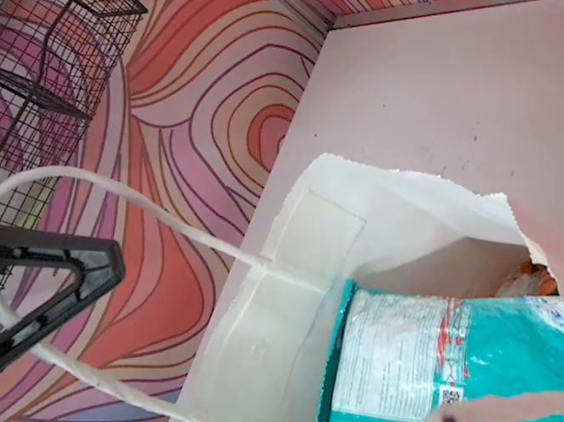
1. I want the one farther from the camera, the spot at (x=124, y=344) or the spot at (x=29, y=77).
The spot at (x=124, y=344) is farther.
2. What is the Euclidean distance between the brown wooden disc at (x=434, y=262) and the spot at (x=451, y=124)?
I can't tell, because I don't see any brown wooden disc.
